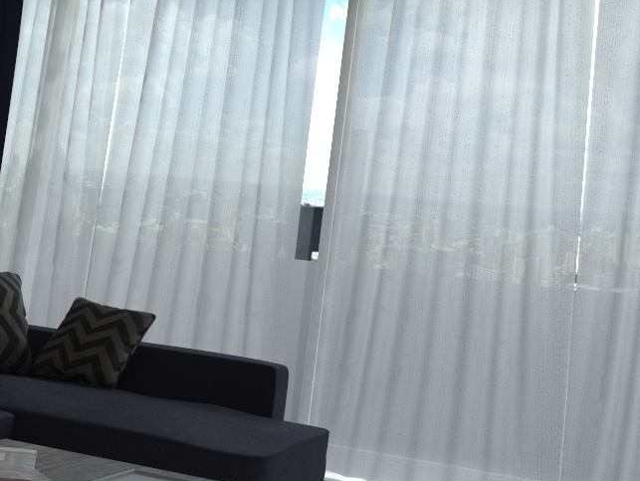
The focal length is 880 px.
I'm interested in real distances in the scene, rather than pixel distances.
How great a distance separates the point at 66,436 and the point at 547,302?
212 centimetres

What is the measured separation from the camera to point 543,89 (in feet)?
13.0

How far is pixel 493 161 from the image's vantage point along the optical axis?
403 centimetres

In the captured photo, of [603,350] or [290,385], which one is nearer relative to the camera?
[603,350]

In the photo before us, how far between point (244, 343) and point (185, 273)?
48 cm

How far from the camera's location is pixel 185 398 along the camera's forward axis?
365 cm

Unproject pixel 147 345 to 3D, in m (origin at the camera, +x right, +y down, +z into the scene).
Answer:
(-0.73, 0.44, 3.75)

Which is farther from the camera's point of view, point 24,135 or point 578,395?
point 24,135

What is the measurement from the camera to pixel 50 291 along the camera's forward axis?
457 centimetres

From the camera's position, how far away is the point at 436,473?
3.96 meters

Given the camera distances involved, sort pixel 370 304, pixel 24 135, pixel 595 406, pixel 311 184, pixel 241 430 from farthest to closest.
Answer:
1. pixel 24 135
2. pixel 311 184
3. pixel 370 304
4. pixel 595 406
5. pixel 241 430

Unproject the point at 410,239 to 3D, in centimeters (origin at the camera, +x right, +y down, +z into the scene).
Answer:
(41, -1, 404)

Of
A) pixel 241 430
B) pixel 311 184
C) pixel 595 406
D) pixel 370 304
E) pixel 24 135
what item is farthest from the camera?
pixel 24 135

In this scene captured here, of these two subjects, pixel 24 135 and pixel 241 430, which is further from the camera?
pixel 24 135

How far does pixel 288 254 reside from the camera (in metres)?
4.28

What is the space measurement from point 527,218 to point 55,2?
280 cm

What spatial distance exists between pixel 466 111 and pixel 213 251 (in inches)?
55.2

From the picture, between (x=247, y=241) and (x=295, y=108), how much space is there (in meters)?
0.71

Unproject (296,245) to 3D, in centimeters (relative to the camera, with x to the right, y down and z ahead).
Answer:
(-12, 2, 427)

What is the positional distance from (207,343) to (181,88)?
1.34 metres

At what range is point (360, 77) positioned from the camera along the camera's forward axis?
13.8ft

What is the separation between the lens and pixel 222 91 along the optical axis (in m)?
4.51

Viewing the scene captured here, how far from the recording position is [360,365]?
4097 mm
